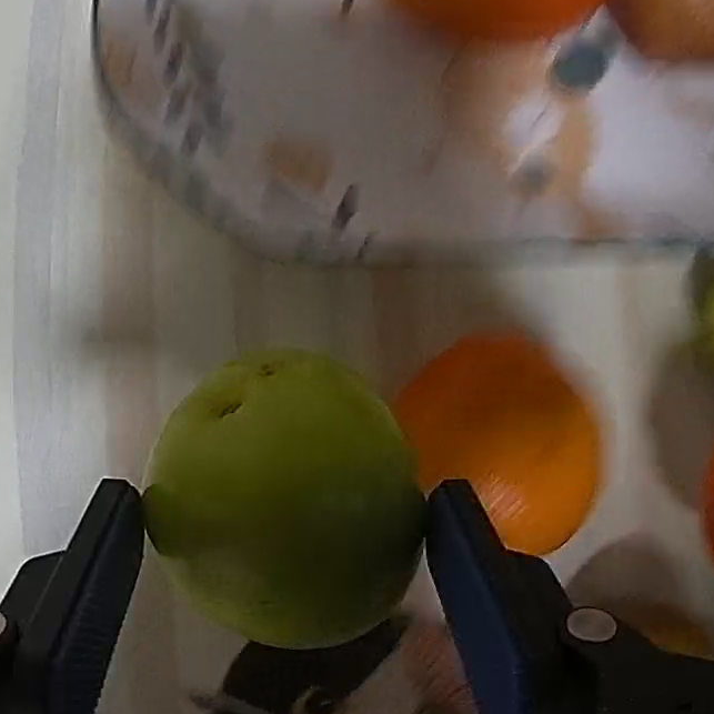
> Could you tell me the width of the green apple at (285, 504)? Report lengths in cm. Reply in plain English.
From the image, the width of the green apple at (285, 504) is estimated at 4.6 cm.
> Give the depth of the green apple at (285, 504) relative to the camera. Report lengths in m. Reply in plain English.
The camera is separated from the green apple at (285, 504) by 0.101 m.
